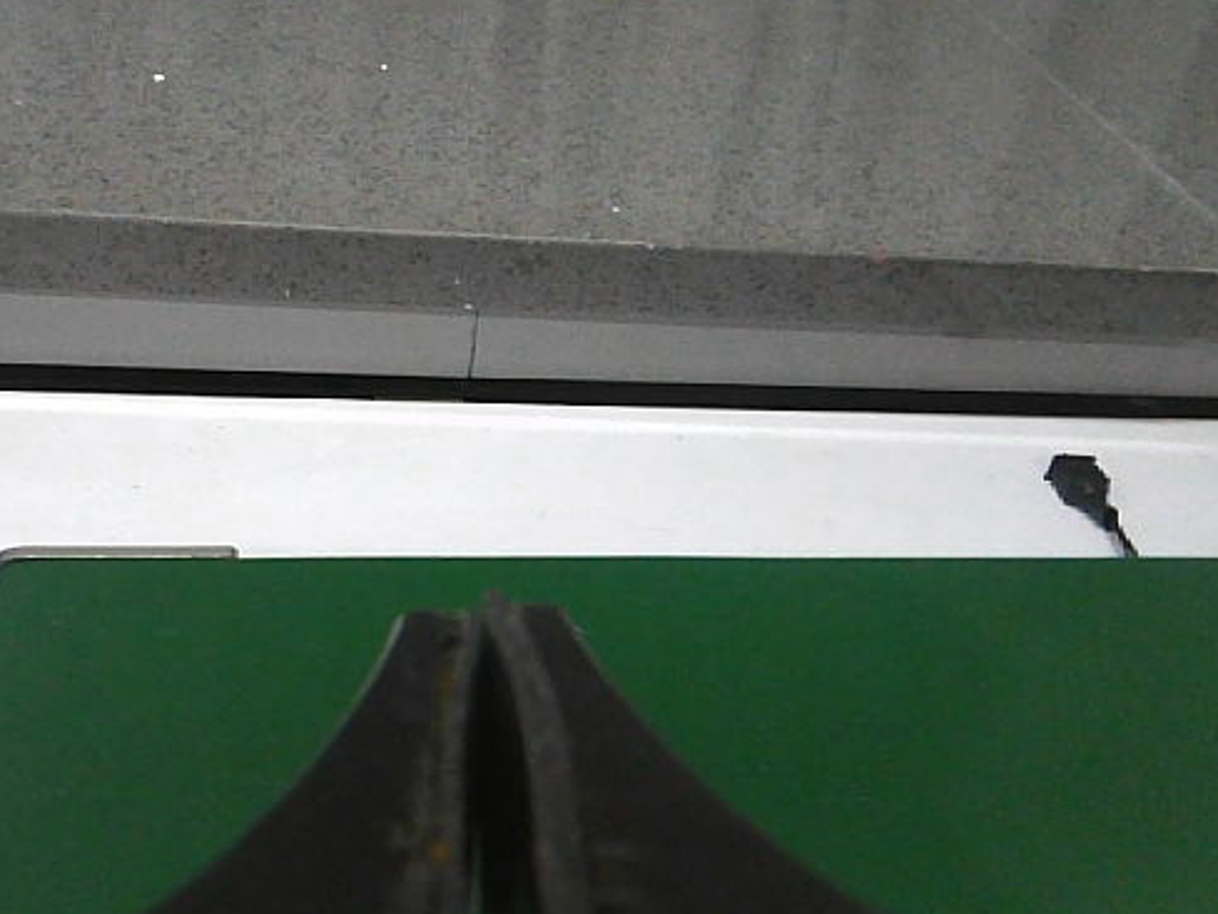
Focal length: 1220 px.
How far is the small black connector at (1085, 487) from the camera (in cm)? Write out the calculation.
Physical size ≈ 5.1 cm
Edges: (1059, 456), (1132, 541)
Size in pixels = √((1132 − 1059)² + (541 − 456)²) = 112 px
Distance = focal length × physical size ÷ size in pixels = 1220 × 5.1 ÷ 112 = 55.6 cm
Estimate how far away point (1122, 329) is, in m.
0.607
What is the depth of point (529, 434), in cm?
59.4
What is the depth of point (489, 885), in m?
0.104
